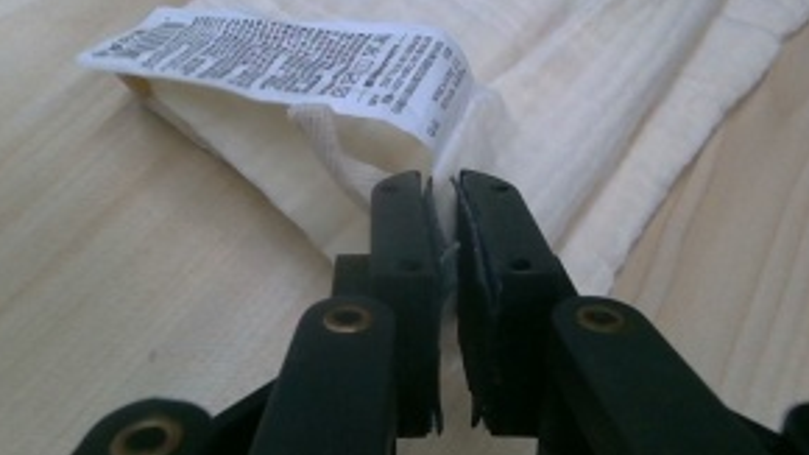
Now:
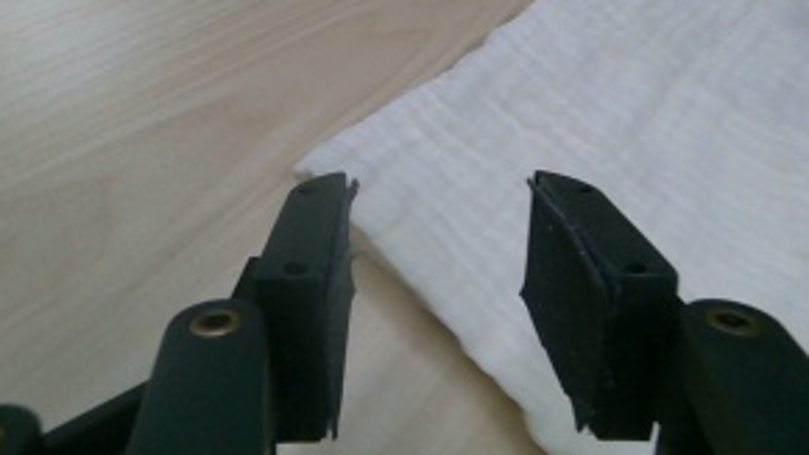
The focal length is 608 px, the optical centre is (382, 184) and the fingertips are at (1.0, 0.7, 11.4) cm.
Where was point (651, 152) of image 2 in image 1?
out of view
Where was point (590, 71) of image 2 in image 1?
out of view
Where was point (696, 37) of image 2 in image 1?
out of view
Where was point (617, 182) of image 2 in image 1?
[515, 38]
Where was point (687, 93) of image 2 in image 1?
out of view
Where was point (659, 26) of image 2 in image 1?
out of view
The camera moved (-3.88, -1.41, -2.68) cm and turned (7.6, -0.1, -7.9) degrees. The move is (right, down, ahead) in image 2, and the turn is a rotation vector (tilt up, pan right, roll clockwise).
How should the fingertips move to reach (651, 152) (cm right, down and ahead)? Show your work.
In image 1: out of view, so can't triangulate
Depth: about 22.3 cm
Right of the camera = (x - centre x) * depth / focal length = (651 - 382) * 22.3 / 608 = 9.9 cm
Down from the camera = (y - centre y) * depth / focal length = (152 - 184) * 22.3 / 608 = -1.2 cm
From the fingertips = (right, down, depth) - fingertips = (9.9, -1.2, 22.3) - (1.0, 0.7, 11.4) = (8.9, -1.9, 10.9) cm
Between the fingers? no
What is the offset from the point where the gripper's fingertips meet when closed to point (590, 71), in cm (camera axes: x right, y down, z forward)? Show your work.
In image 1: out of view, so can't triangulate
Depth: about 24.6 cm
Right of the camera = (x - centre x) * depth / focal length = (590 - 382) * 24.6 / 608 = 8.4 cm
Down from the camera = (y - centre y) * depth / focal length = (71 - 184) * 24.6 / 608 = -4.6 cm
From the fingertips = (right, down, depth) - fingertips = (8.4, -4.6, 24.6) - (1.0, 0.7, 11.4) = (7.4, -5.3, 13.2) cm
Between the fingers? no
